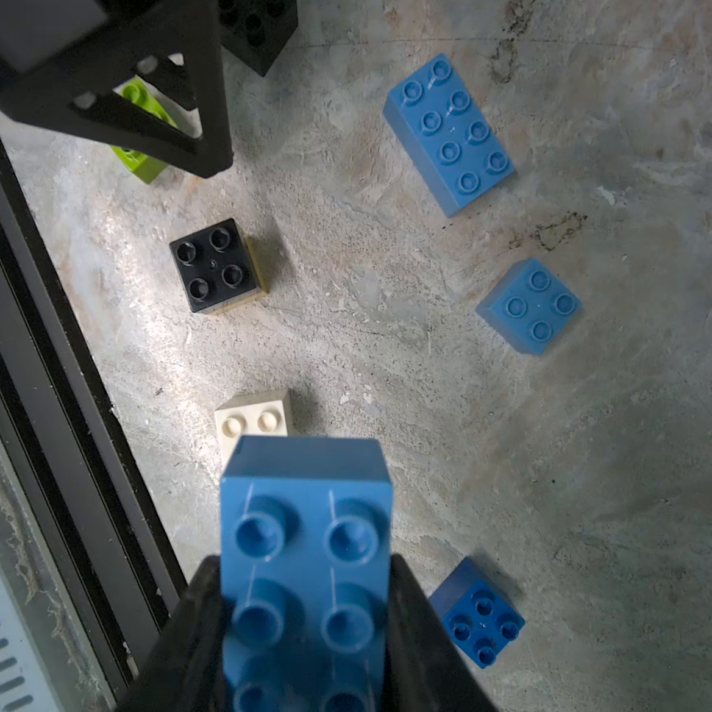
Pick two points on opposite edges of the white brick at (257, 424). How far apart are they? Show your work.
Actual span ≈ 3.3 cm
Opposite edges: (217, 432), (290, 418)
Span in pixels = √((290 - 217)² + (432 - 418)²) = 74 px
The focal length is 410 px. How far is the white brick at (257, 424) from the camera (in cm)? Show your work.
Distance from the camera = focal length × actual span / span in pixels = 410 × 3.3 / 74 = 18.3 cm
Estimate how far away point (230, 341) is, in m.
0.222
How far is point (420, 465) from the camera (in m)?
0.223
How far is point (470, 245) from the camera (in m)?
0.214
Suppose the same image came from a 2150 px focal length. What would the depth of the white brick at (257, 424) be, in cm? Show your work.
Distance from the camera = focal length × actual span / span in pixels = 2150 × 3.3 / 74 = 95.9 cm
